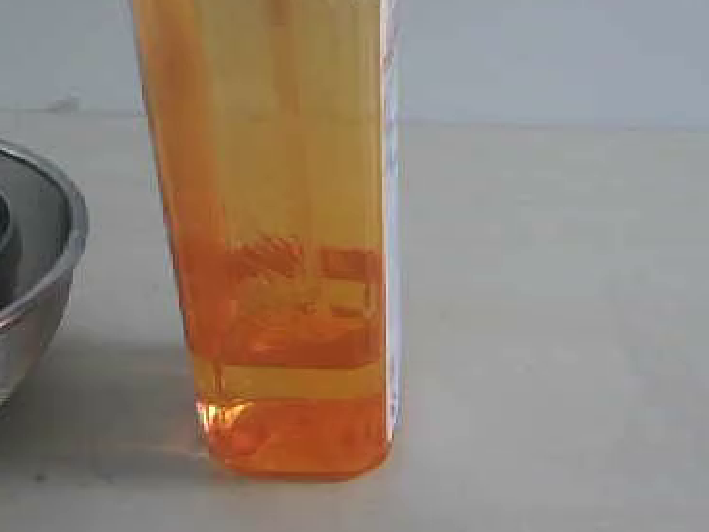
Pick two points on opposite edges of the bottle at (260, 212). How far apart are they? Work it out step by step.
True size ≈ 7.1 cm
Edge pixels: (163, 213), (388, 212)
Size in pixels = √((388 - 163)² + (213 - 212)²) = 225 px
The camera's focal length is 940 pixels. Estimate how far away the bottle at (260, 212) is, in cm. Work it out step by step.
Depth = focal length · true size / size in pixels = 940 · 7.1 / 225 = 29.7 cm
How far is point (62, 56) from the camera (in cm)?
61.1
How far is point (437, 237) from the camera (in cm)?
52.4
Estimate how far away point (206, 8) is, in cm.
26.3
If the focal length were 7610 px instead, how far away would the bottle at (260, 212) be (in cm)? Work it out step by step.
Depth = focal length · true size / size in pixels = 7610 · 7.1 / 225 = 240.1 cm
